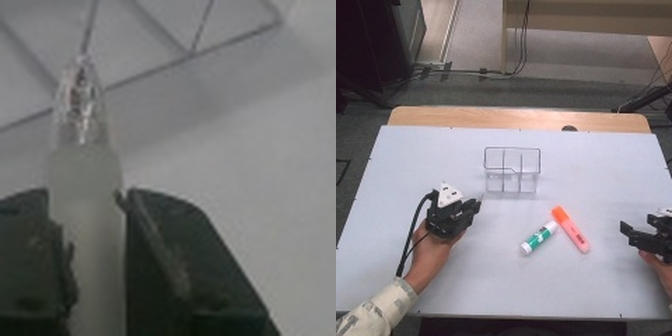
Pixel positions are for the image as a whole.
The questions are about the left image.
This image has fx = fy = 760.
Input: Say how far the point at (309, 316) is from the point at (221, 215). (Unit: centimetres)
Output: Approximately 3.2 centimetres.
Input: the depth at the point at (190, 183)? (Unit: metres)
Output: Around 0.197 metres.
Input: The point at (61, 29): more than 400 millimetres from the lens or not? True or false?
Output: False.
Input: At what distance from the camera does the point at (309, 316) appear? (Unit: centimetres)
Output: Approximately 17.9 centimetres.
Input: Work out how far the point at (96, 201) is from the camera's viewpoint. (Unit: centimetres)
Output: Around 10.8 centimetres.
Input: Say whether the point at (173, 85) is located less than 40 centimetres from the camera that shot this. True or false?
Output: True.
